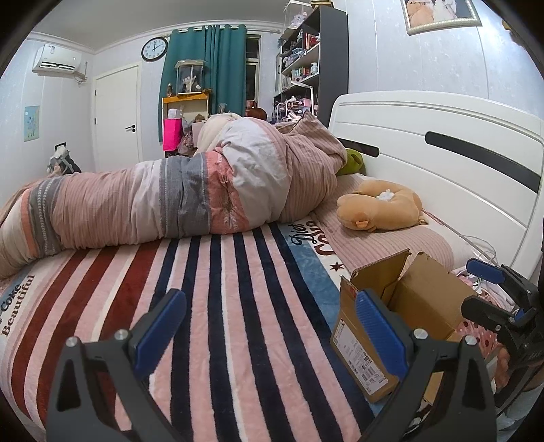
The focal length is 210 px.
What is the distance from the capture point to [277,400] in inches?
9.22

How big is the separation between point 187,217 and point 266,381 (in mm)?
480

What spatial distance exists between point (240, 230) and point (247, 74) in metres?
2.81

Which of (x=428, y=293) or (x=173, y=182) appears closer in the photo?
(x=428, y=293)

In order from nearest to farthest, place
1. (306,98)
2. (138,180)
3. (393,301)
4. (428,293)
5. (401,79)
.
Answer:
(428,293) → (393,301) → (138,180) → (401,79) → (306,98)

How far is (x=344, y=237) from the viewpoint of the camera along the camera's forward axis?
1.927 ft

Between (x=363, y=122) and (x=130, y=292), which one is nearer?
(x=130, y=292)

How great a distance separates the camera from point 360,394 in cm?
23.3

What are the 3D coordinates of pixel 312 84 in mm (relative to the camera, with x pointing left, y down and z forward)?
(-346, -1224, 1416)

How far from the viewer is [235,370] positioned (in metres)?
0.28

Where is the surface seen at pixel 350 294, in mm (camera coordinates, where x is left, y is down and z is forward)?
(-99, 81, 238)

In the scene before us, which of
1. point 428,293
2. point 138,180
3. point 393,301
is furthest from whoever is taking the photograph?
point 138,180

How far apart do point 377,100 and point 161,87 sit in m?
2.67

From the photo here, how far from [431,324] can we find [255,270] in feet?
1.37

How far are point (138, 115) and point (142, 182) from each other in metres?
2.74

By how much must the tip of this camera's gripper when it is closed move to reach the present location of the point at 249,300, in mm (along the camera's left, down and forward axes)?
(48, 117, 297)

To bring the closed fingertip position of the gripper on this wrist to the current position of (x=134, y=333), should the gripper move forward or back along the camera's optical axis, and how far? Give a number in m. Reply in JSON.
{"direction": "back", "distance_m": 0.065}

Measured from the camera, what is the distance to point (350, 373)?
0.27 m

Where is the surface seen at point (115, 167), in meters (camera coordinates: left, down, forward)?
(2.424, -0.969, 2.446)

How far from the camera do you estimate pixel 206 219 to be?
607mm

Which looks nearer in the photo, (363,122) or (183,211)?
(183,211)

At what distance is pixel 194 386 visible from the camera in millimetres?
241

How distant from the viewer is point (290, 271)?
523 millimetres

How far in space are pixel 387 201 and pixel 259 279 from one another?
0.43 m

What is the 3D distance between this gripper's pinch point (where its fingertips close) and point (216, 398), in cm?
25.4

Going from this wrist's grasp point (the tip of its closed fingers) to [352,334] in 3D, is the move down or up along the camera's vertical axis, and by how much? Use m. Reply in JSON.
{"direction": "down", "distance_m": 0.116}

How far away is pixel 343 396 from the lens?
0.23 meters
